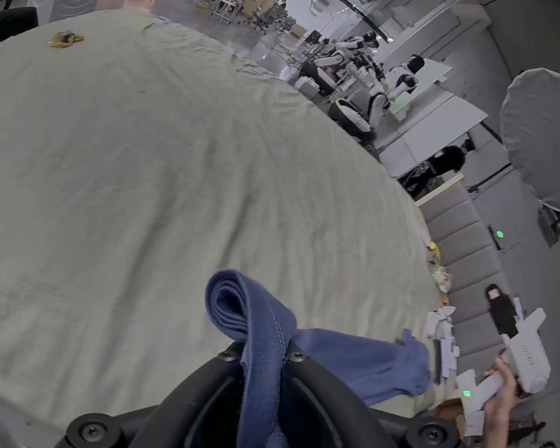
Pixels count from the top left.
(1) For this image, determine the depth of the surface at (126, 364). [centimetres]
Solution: 13.8 cm.
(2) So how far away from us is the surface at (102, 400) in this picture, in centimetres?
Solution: 10.6 cm.
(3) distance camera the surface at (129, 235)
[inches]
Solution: 7.8 in.
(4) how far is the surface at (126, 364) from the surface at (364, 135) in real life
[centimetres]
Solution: 305.0 cm.
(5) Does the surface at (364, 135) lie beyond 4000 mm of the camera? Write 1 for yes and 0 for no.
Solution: 0
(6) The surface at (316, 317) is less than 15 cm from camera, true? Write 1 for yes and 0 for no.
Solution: 0
